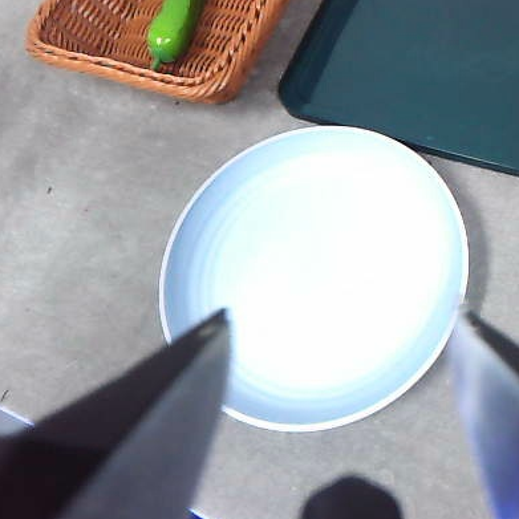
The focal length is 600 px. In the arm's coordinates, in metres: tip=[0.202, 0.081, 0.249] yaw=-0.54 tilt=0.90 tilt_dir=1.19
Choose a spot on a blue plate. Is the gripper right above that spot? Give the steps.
Blue plate: pixel (319, 271)
Spot straight below the gripper: (426, 473)
Gap right in the picture ≈ -0.061 m
Gap up in the picture ≈ 0.121 m
Picture right, in the arm's axes = (cos(yaw), sin(yaw)) = (cos(-0.54), sin(-0.54)) = (0.858, -0.514)
Picture up, in the arm's axes = (-sin(yaw), cos(yaw)) = (0.514, 0.858)
Move = gap right * picture right + gap up * picture up = -0.061 * (0.858, -0.514) + 0.121 * (0.514, 0.858) = (0.010, 0.135) m
New position = tip + move = (0.202, 0.081) + (0.010, 0.135) = (0.212, 0.216) m
Length of the move = sqrt(0.010^2 + 0.135^2) = 0.135 m
Lined up (within 0.02 m)? 0.135 >= 0.02, so no
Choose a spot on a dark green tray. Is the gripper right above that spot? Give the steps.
Dark green tray: pixel (491, 72)
Spot straight below the gripper: (426, 473)
Gap right in the picture ≈ 0.063 m
Gap up in the picture ≈ 0.255 m
Picture right, in the arm's axes = (cos(yaw), sin(yaw)) = (cos(-0.54), sin(-0.54)) = (0.858, -0.514)
Picture up, in the arm's axes = (-sin(yaw), cos(yaw)) = (0.514, 0.858)
Move = gap right * picture right + gap up * picture up = 0.063 * (0.858, -0.514) + 0.255 * (0.514, 0.858) = (0.185, 0.186) m
New position = tip + move = (0.202, 0.081) + (0.185, 0.186) = (0.387, 0.267) m
Length of the move = sqrt(0.185^2 + 0.186^2) = 0.262 m
Lined up (within 0.02 m)? 0.262 >= 0.02, so no
